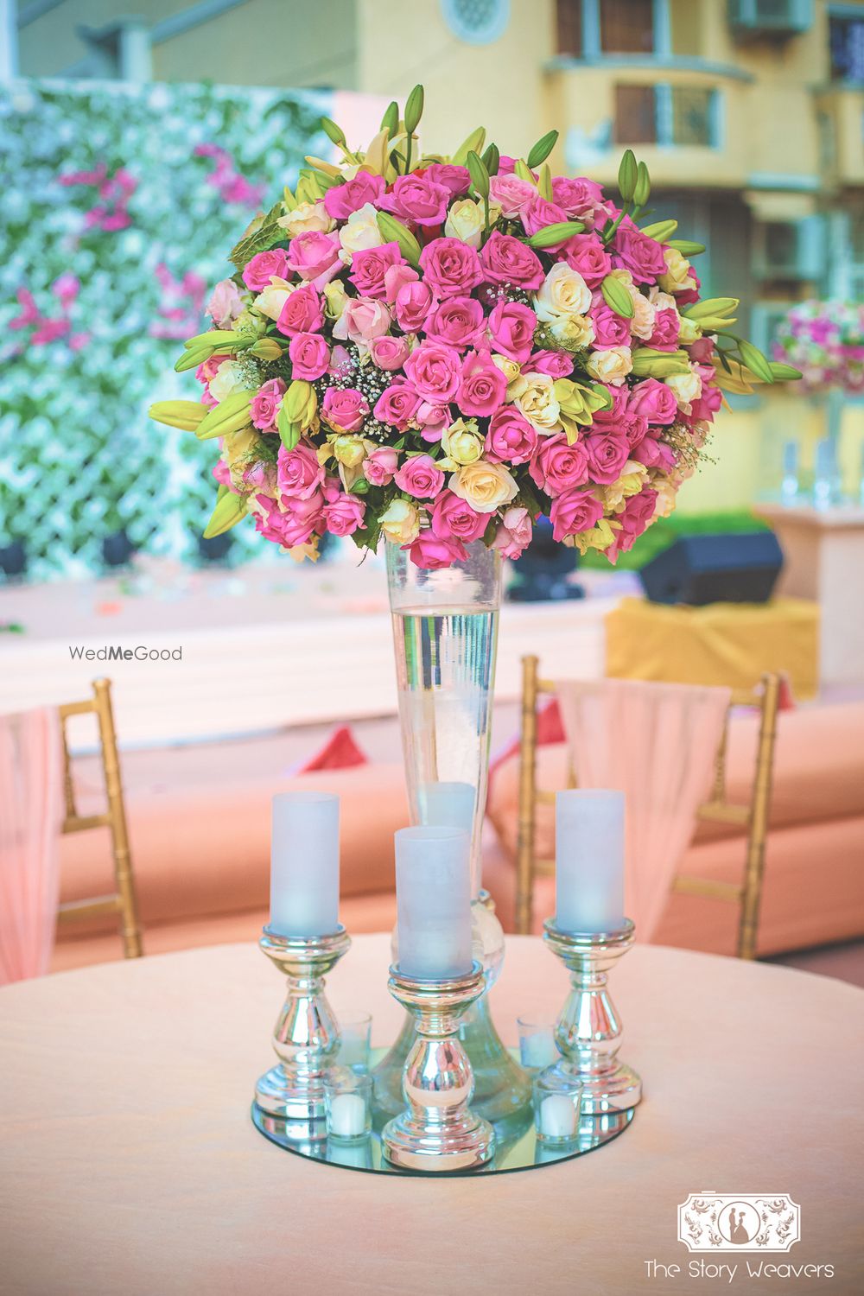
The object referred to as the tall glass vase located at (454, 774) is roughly 2ft long.
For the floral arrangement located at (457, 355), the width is 2ft.
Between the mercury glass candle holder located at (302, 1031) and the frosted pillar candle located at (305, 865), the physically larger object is the mercury glass candle holder.
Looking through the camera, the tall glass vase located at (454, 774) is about 8ft away.
